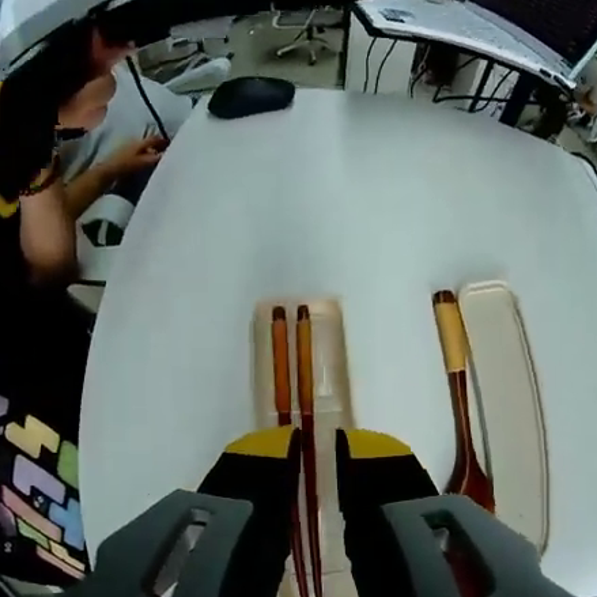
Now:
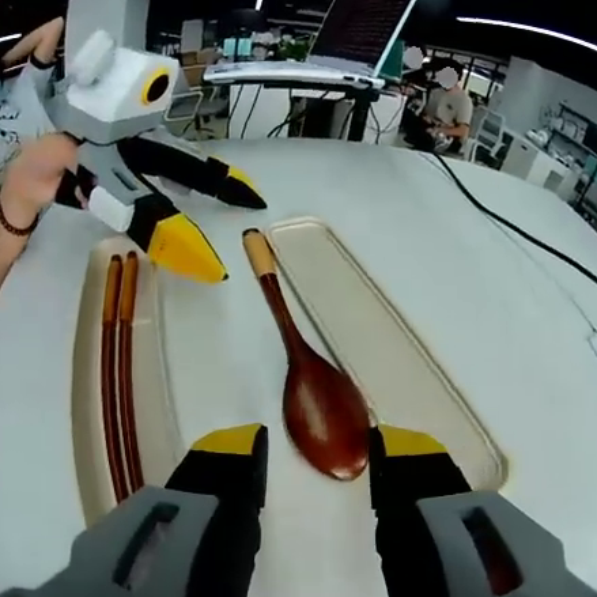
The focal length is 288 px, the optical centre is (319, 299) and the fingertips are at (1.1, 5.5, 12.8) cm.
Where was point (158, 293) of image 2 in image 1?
[346, 369]
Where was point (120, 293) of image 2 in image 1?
[291, 361]
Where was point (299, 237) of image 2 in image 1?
[487, 306]
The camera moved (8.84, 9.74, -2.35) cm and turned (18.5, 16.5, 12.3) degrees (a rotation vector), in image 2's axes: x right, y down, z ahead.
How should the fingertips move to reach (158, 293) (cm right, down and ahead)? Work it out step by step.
Same point in image 1: (346, 369)
Lens distortion: significant, but it mostly cancels in the depth
Corrected for the turn = (346, 369) rotated by (-18.5, -16.5, -12.3) degrees = (288, 482)
Parallax in y = 482 - 293 = 189 px
Pixels from centre = 482 - 299 = 183 px
Depth = (focal length · move down - pixels from centre · move ahead) / parallax = (288 · 9.74 - 183 · (-2.35)) / 189 = (2805.12 - (-430.05)) / 189 = 3235.17 / 189 = 17.1 cm
Right of the camera ≈ -10.8 cm
Down from the camera ≈ -0.4 cm
Offset = (right, down, depth) - fingertips = (-10.8, -0.4, 17.1) - (1.1, 5.5, 12.8) = (-11.9, -5.9, 4.3) cm
Is that point where the fingertips would close? no
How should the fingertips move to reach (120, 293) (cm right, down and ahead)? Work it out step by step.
Same point in image 1: (291, 361)
Lens distortion: significant, but it mostly cancels in the depth
Corrected for the turn = (291, 361) rotated by (-18.5, -16.5, -12.3) degrees = (220, 495)
Parallax in y = 495 - 293 = 202 px
Pixels from centre = 495 - 299 = 196 px
Depth = (focal length · move down - pixels from centre · move ahead) / parallax = (288 · 9.74 - 196 · (-2.35)) / 202 = (2805.12 - (-460.6)) / 202 = 3265.72 / 202 = 16.2 cm
Right of the camera ≈ -13.6 cm
Down from the camera ≈ -0.4 cm
Offset = (right, down, depth) - fingertips = (-13.6, -0.4, 16.2) - (1.1, 5.5, 12.8) = (-14.7, -5.9, 3.4) cm
Is that point where the fingertips would close? no
